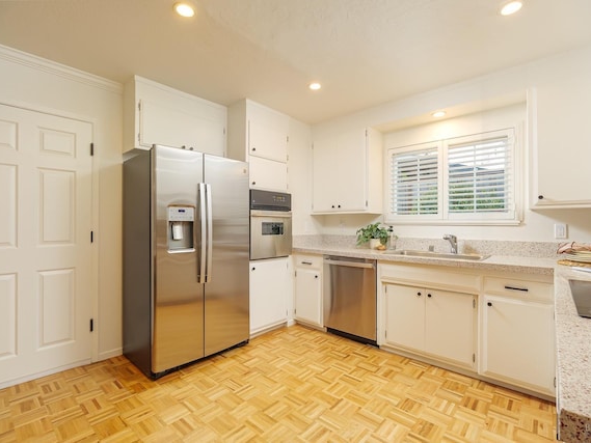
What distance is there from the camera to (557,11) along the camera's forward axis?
1.79 meters

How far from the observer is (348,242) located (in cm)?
373

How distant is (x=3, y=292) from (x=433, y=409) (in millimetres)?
3098

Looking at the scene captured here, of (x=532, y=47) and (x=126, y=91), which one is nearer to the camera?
(x=532, y=47)

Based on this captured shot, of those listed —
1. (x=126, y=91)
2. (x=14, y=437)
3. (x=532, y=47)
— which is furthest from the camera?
(x=126, y=91)

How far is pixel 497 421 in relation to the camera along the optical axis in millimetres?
1823

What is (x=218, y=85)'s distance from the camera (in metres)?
2.74

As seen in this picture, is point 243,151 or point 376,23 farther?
point 243,151

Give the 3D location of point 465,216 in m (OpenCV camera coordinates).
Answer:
(1.65, -0.05, 2.94)

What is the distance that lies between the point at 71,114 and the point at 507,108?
3.78 meters

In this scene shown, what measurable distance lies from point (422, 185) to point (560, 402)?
2982 millimetres

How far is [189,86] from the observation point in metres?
2.74

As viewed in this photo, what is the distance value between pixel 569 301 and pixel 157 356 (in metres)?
2.45

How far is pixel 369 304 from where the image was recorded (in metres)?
2.87

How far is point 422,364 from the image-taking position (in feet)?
8.42

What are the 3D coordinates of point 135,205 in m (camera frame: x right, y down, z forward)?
(-1.34, -0.13, 2.46)

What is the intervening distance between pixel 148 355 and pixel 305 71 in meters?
2.62

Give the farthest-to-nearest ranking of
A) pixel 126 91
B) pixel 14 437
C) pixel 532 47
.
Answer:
pixel 126 91
pixel 532 47
pixel 14 437

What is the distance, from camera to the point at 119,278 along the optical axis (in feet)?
8.80

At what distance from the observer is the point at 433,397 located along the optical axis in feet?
6.80

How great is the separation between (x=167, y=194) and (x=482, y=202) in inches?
111

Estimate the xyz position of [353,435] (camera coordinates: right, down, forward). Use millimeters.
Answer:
(328, 1215, 1705)
